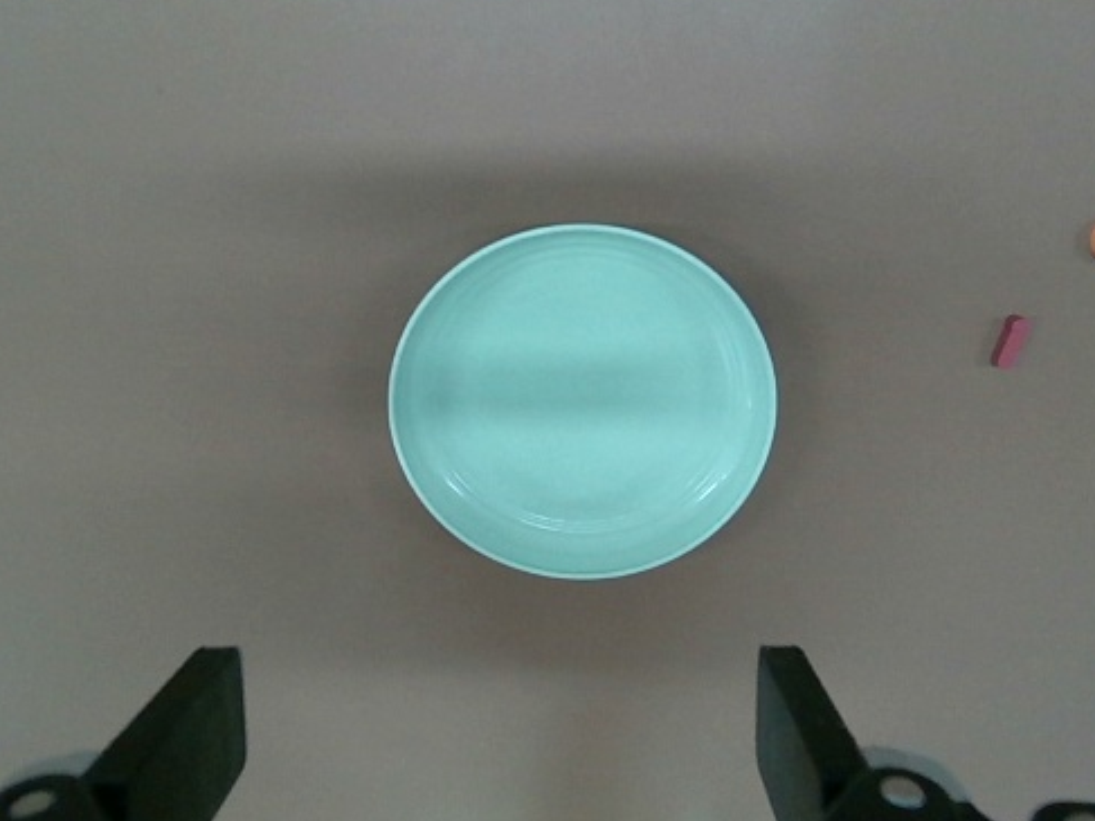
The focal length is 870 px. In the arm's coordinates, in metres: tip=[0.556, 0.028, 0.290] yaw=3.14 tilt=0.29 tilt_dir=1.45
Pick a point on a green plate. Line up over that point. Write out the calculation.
Green plate: pixel (583, 376)
Where the gripper would land: (554, 251)
Error right in the image ≈ 0.013 m
Error up in the image ≈ -0.069 m
Image right, in the arm's axes = (cos(yaw), sin(yaw)) = (cos(3.14), sin(3.14)) = (-1.000, 0.002)
Image up, in the arm's axes = (-sin(yaw), cos(yaw)) = (-0.002, -1.000)
Move = error right × image right + error up × image up = 0.013 × (-1.000, 0.002) + (-0.069) × (-0.002, -1.000) = (-0.013, 0.069) m
New position = tip + move = (0.556, 0.028) + (-0.013, 0.069) = (0.543, 0.097) m
Distance to move = √((-0.013)² + 0.069²) = 0.070 m
Lined up to begin with (within 0.02 m)? 0.070 ≥ 0.02, so no
